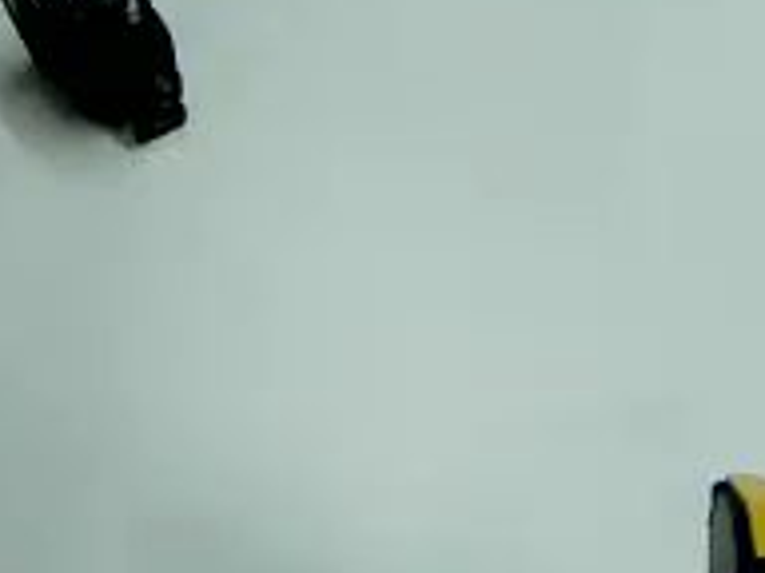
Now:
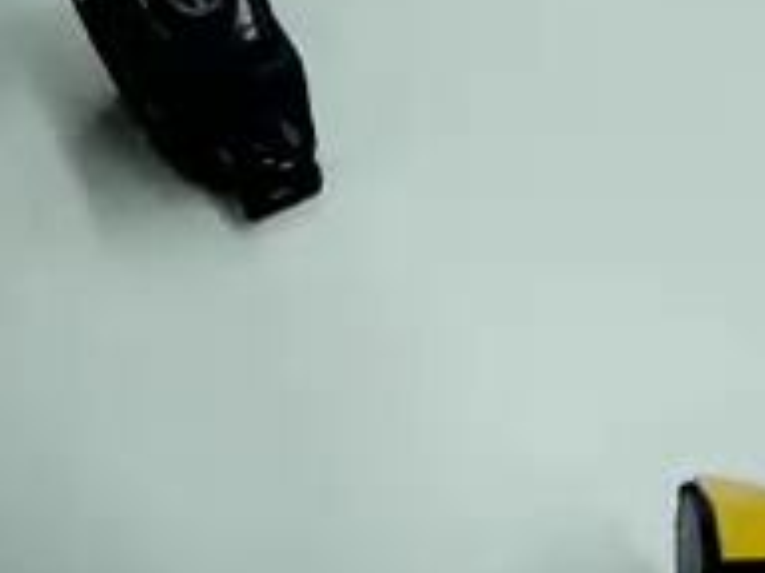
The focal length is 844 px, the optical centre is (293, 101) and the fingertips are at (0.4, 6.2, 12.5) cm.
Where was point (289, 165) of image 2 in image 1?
[164, 105]
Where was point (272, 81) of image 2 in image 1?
[153, 51]
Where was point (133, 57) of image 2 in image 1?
[52, 37]
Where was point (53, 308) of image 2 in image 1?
out of view
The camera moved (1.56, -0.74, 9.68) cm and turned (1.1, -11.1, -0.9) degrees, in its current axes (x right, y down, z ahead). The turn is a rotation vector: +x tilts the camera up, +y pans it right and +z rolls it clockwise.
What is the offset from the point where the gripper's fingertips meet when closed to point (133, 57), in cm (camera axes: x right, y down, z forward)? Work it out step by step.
Match in image 1: (52, 37)
Lens distortion: small
Corrected for the turn = (52, 37) rotated by (-1.1, 11.1, 0.9) degrees = (223, 53)
Shift in x = 223 - 133 = 90 px
Pixels from centre = 223 - 293 = -70 px
Depth = (focal length * move right - pixels from centre * move ahead) / shift = (844 * 1.56 - (-70) * 9.68) / 90 = (1316.64 - (-677.6)) / 90 = 1994.24 / 90 = 22.2 cm
Right of the camera = (x - centre x) * depth / focal length = (133 - 293) * 22.2 / 844 = -4.2 cm
Down from the camera = (y - centre y) * depth / focal length = (57 - 101) * 22.2 / 844 = -1.2 cm
From the fingertips = (right, down, depth) - fingertips = (-4.2, -1.2, 22.2) - (0.4, 6.2, 12.5) = (-4.6, -7.4, 9.7) cm
Would the fingertips close on that exact spot? no
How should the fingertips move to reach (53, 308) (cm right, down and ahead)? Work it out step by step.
Match in image 1: out of view, so can't triangulate
Depth: about 21.9 cm
Right of the camera: about -6.5 cm
Down from the camera: about 5.7 cm
From the fingertips = (right, down, depth) - fingertips = (-6.5, 5.7, 21.9) - (0.4, 6.2, 12.5) = (-6.9, -0.5, 9.4) cm
Would the fingertips close on that exact spot? no
